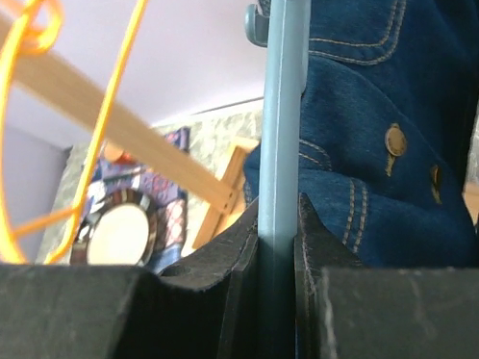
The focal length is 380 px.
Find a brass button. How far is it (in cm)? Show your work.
Position in the image: (396, 142)
Edges: (396, 123), (396, 156)
Size in pixels = 156 - 123 = 33 px
Actual size ≈ 1.9 cm
Depth = focal length * actual size / size in pixels = 380 * 1.9 / 33 = 21.9 cm
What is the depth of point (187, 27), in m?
0.638
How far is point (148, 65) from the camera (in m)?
0.725
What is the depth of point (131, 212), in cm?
79.3
